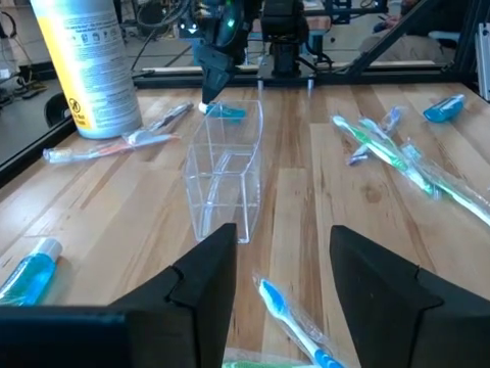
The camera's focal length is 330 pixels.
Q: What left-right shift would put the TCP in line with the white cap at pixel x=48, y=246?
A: 20.9 centimeters to the left
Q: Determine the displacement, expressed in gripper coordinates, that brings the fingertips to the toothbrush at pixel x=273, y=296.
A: 0.4 centimeters to the right / 10.8 centimeters down / 11.0 centimeters forward
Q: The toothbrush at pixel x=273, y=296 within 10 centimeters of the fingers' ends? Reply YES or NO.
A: NO
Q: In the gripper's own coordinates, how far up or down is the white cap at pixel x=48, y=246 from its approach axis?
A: 10.7 centimeters down
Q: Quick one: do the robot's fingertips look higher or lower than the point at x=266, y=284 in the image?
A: higher
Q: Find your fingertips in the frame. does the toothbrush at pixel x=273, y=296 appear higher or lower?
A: lower
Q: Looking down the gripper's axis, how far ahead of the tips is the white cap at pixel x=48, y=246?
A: 18.1 centimeters
